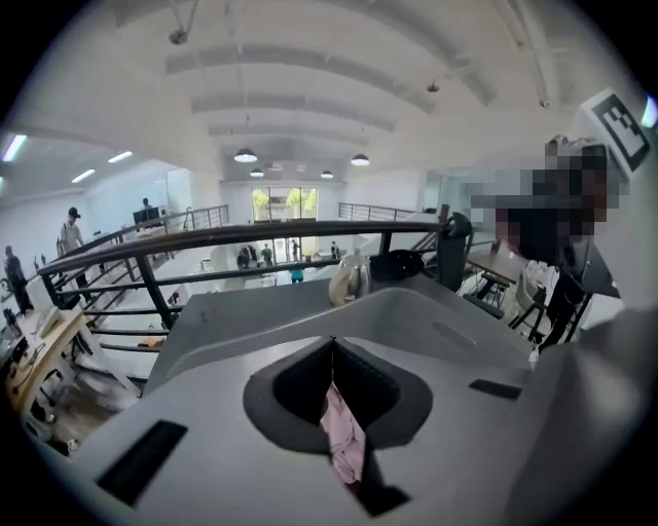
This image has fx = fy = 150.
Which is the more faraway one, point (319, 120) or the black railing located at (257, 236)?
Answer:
Point (319, 120)
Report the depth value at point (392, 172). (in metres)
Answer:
Approx. 4.639 metres
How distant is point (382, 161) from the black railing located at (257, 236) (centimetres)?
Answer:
Approx. 579.8 centimetres
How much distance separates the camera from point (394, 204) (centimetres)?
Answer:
Approx. 487.5 centimetres
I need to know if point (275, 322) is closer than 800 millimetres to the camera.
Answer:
Yep
